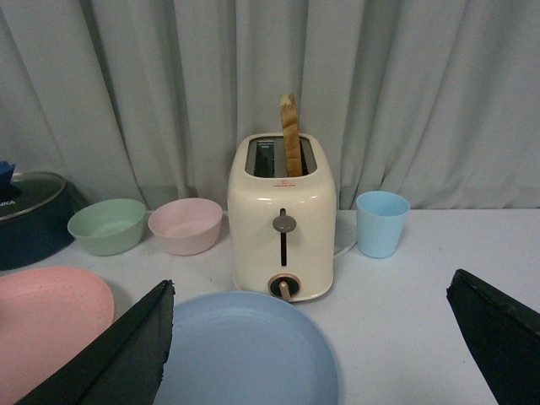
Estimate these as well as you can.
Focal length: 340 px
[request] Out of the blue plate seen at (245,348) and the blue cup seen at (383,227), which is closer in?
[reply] blue plate
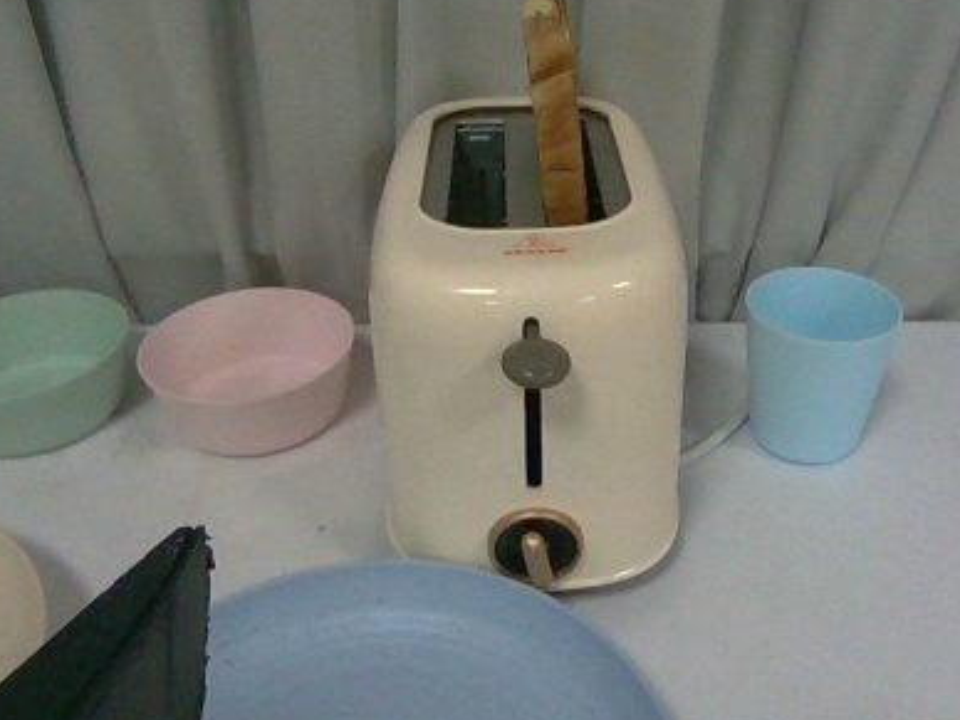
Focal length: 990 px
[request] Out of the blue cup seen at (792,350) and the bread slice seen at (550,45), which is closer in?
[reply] bread slice
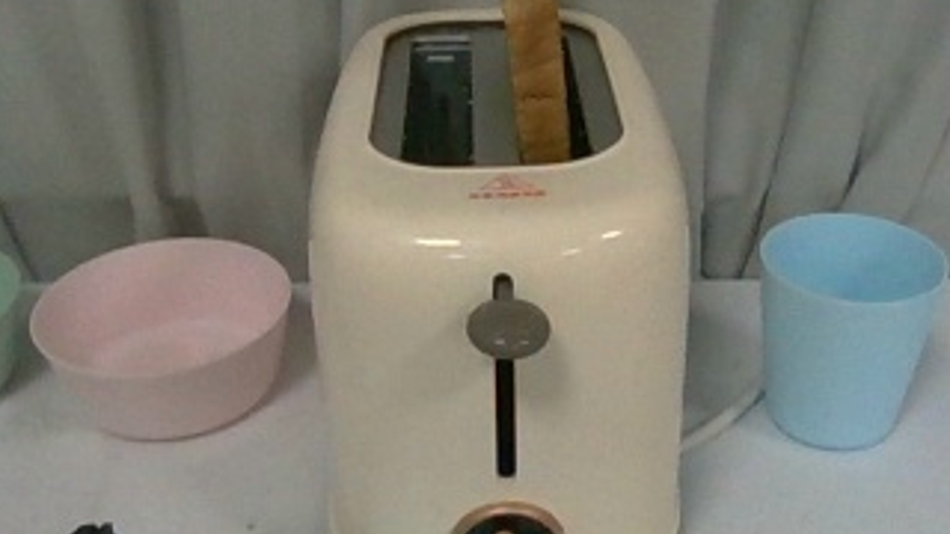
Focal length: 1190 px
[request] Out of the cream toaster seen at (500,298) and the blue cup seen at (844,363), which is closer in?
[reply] cream toaster
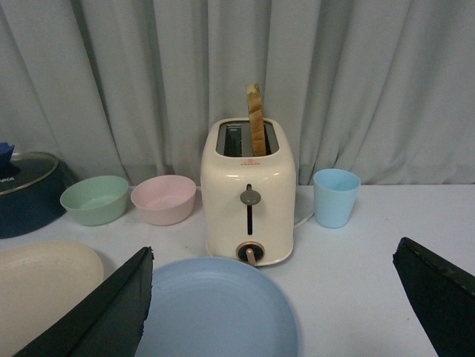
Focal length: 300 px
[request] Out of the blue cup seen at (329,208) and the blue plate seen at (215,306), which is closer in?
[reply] blue plate
